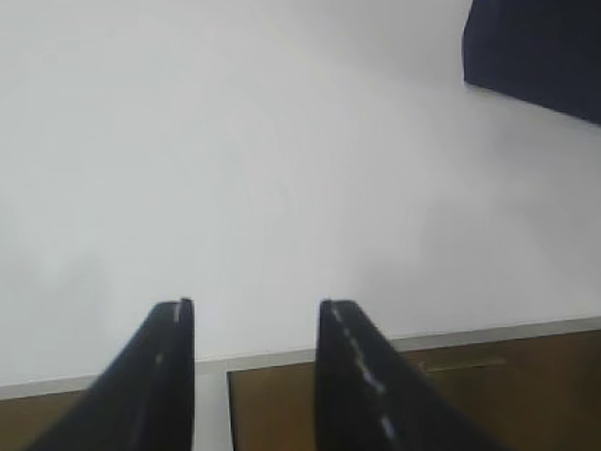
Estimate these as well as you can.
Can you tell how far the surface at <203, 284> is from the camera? 297 mm
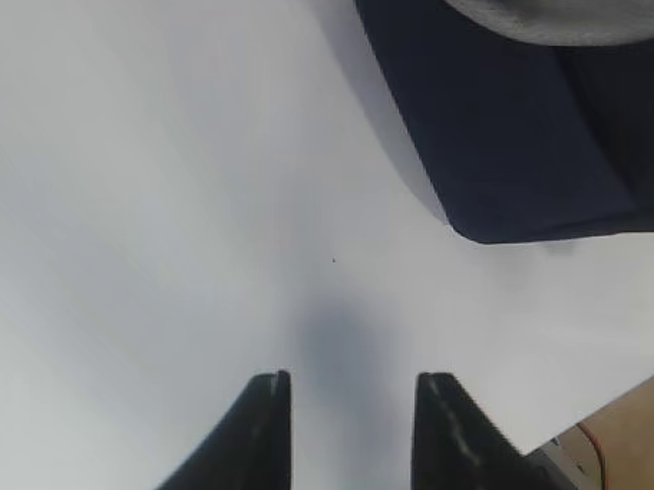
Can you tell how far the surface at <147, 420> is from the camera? 292 mm
